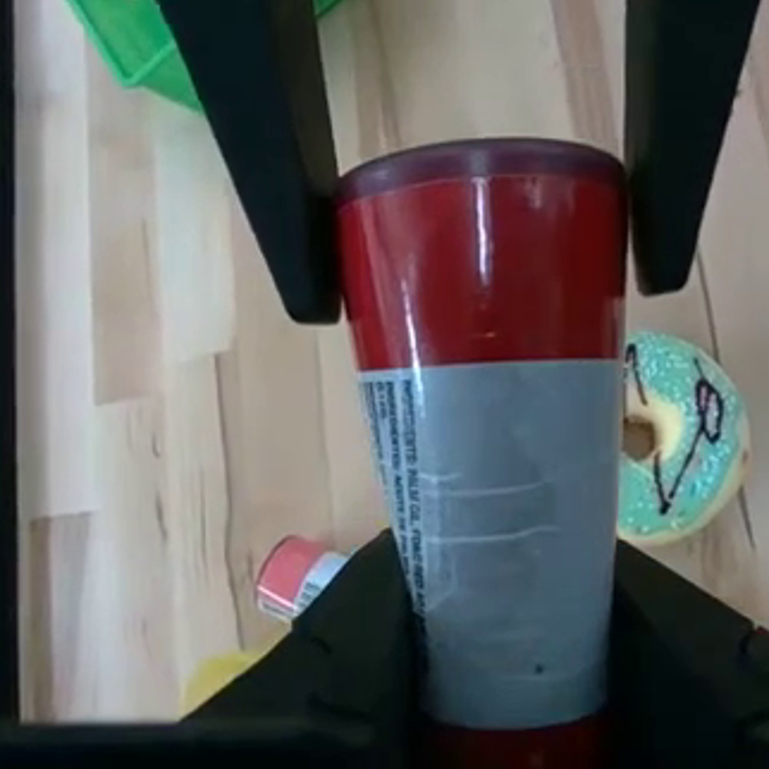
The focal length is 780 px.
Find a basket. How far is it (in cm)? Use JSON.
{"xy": [132, 34], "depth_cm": 38.8}
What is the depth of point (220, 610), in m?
0.367
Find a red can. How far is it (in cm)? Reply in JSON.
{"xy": [483, 223], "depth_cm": 7.5}
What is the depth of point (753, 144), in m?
0.321
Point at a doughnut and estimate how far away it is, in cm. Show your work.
Position in the image: (684, 466)
Edge pixels: (680, 535), (689, 344)
Size in the image = sqrt((689 - 680)^2 + (535 - 344)^2) = 191 px
True size: about 7.1 cm
Depth = focal length * true size / size in the image = 780 * 7.1 / 191 = 29.0 cm
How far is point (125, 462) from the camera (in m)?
0.395
